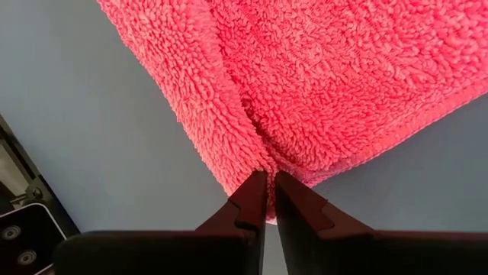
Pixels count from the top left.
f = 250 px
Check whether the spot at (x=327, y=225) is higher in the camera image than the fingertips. No.
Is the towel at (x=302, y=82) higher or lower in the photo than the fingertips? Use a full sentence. In the photo, the towel at (x=302, y=82) appears higher than the fingertips.
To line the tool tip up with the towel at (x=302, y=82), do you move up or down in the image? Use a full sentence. In the gripper's camera frame, the direction toward the towel is up.
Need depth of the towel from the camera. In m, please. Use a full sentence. Measured from the camera, the towel is 0.105 m away.
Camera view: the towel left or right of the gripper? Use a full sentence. Aligning the TCP with the towel requires a shift to the right.
